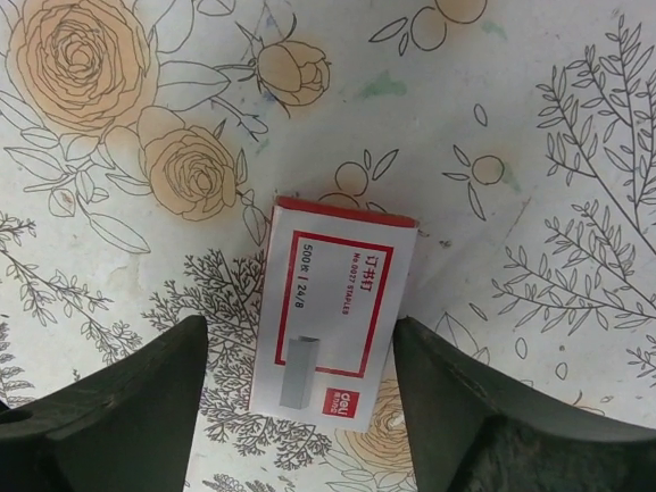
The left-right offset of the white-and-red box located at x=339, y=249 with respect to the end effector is 1cm right.
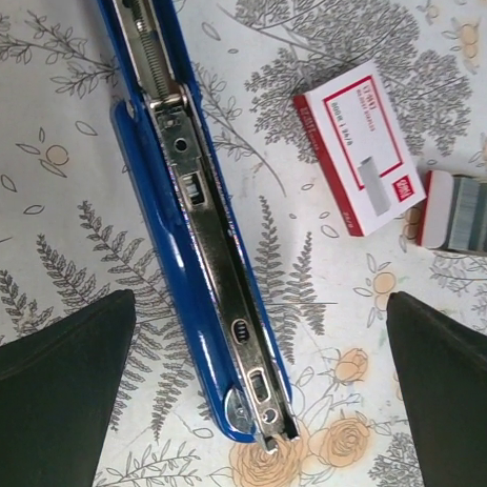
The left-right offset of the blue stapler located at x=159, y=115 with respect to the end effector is 3cm left.
